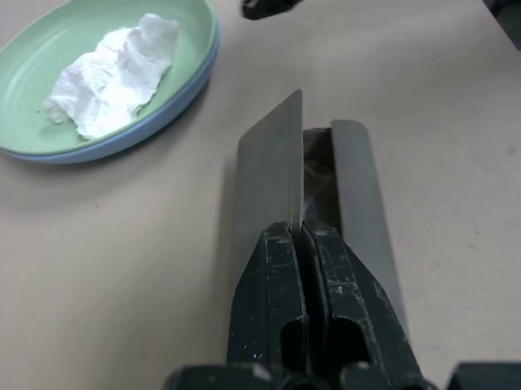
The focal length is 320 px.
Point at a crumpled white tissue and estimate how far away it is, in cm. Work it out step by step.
Pixel: (110, 77)
Endpoints: (70, 118), (178, 27)
Size in the image = √((178 − 70)² + (118 − 27)²) = 141 px
Physical size ≈ 9.9 cm
Depth = focal length × physical size / size in the image = 320 × 9.9 / 141 = 22.5 cm
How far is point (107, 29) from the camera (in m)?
0.280
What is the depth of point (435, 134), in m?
0.176
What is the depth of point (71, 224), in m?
0.194
